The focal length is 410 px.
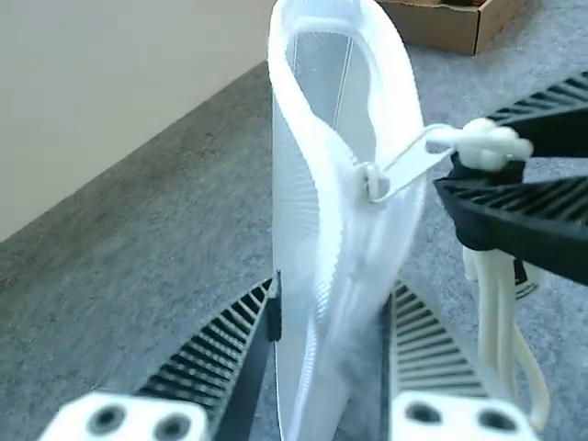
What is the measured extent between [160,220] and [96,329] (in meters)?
0.122

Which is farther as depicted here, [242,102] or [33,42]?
[242,102]

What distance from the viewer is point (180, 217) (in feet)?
1.389

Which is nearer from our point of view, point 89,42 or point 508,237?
point 508,237

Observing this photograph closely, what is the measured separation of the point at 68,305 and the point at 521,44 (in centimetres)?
60.3

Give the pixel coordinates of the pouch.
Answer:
(341,138)

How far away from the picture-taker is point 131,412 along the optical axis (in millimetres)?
77

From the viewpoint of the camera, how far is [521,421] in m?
0.073

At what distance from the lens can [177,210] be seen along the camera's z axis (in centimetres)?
43.2

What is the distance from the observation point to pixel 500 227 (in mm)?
127

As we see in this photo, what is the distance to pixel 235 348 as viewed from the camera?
0.101 metres

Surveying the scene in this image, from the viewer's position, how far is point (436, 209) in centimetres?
37.7

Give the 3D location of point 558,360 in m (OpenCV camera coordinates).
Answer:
(0.174, 0.092, 0.276)

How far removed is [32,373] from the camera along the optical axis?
1.076 ft

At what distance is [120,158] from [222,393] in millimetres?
483

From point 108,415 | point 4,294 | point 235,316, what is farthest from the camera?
point 4,294

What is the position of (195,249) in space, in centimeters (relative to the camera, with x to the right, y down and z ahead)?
(-9.4, 2.6, 39.1)

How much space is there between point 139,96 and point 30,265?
224 mm
